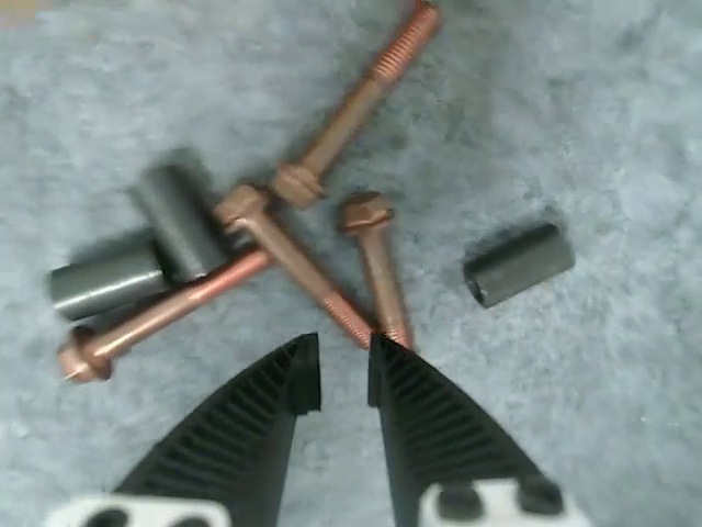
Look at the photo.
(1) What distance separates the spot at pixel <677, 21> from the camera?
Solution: About 17.2 centimetres.
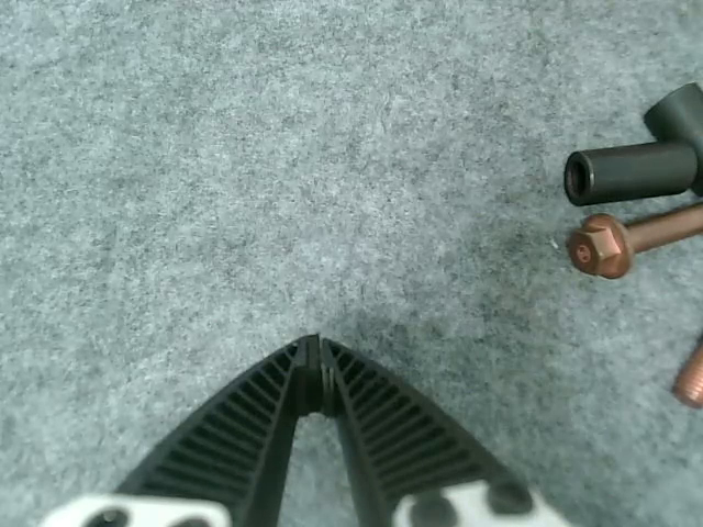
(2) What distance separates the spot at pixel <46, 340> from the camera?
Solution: About 15.8 centimetres.
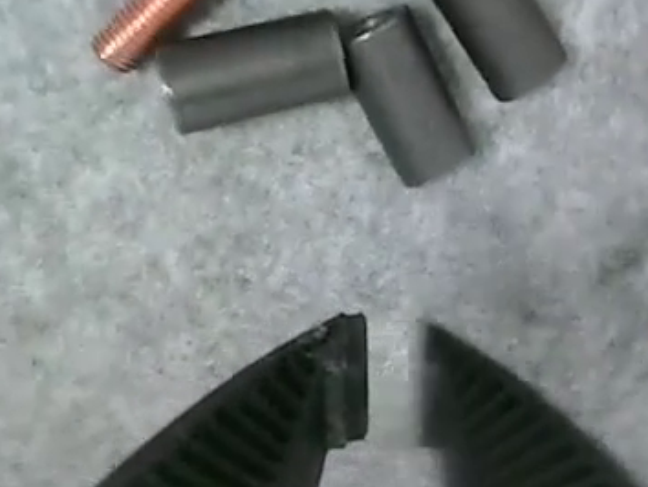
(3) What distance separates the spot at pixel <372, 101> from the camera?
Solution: About 16.3 centimetres.
